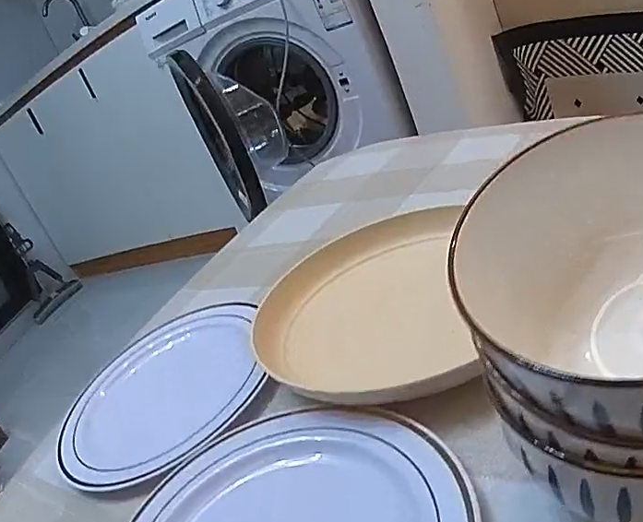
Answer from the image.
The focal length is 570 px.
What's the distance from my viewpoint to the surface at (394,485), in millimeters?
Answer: 230 mm
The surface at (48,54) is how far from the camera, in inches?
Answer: 93.6 in
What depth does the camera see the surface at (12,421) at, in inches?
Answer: 61.8 in
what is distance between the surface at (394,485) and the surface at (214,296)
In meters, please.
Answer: 0.303 m
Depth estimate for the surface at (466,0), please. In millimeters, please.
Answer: 1309 mm
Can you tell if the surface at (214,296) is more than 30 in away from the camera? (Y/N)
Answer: N
